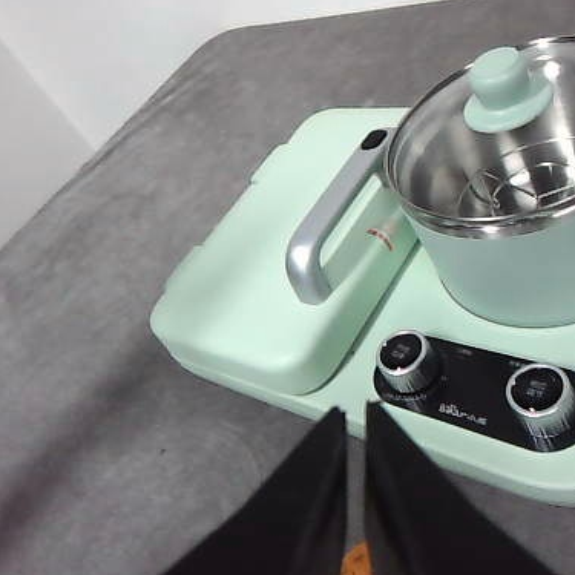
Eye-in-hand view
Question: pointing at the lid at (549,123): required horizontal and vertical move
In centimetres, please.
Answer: right 11.2 centimeters, up 0.4 centimeters

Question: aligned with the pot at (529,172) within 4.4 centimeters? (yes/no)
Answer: no

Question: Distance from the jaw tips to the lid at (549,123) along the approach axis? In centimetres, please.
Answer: approximately 29.3 centimeters

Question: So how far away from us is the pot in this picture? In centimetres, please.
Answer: approximately 40.2 centimeters

